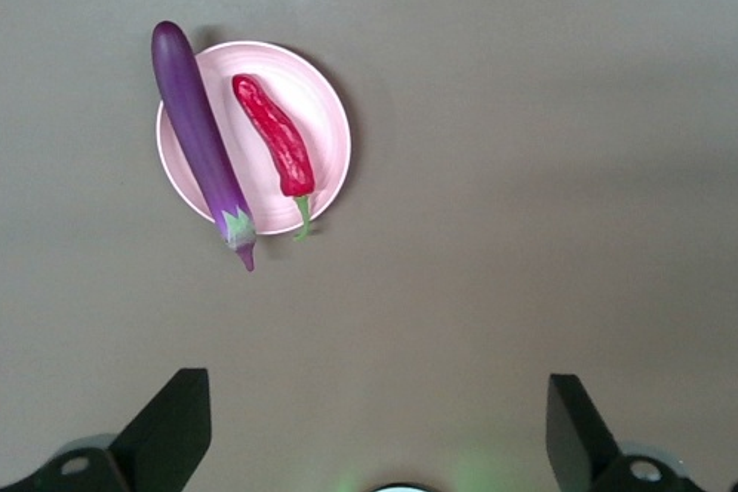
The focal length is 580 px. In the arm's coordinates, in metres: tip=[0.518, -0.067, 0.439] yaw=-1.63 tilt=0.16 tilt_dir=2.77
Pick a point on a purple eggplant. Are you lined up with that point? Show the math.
Purple eggplant: at (188, 108)
Where the gripper would land: (426, 146)
Error right in the picture ≈ -0.215 m
Error up in the picture ≈ 0.050 m
Picture right, in the arm's axes = (cos(yaw), sin(yaw)) = (cos(-1.63), sin(-1.63)) = (-0.059, -0.998)
Picture up, in the arm's axes = (-sin(yaw), cos(yaw)) = (0.998, -0.059)
Move = error right · picture right + error up · picture up = -0.215 · (-0.059, -0.998) + 0.050 · (0.998, -0.059) = (0.063, 0.212) m
New position = tip + move = (0.518, -0.067) + (0.063, 0.212) = (0.581, 0.145) m
Length of the move = √(0.063² + 0.212²) = 0.221 m
Lined up (within 0.02 m)? 0.221 ≥ 0.02, so no
